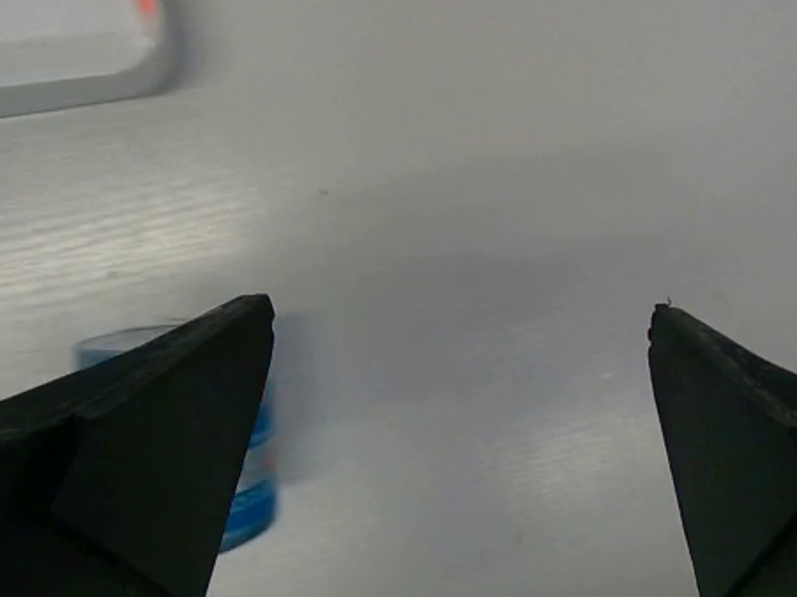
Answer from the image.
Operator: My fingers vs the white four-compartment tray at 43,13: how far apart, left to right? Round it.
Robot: 16 cm left.
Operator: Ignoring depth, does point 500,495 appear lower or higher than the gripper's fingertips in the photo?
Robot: Lower.
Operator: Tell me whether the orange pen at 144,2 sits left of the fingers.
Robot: Yes.
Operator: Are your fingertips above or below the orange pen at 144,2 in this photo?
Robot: Below.
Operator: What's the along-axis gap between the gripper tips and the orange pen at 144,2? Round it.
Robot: Approx. 16 cm.
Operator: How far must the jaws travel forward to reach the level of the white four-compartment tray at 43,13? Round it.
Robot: Approx. 15 cm.
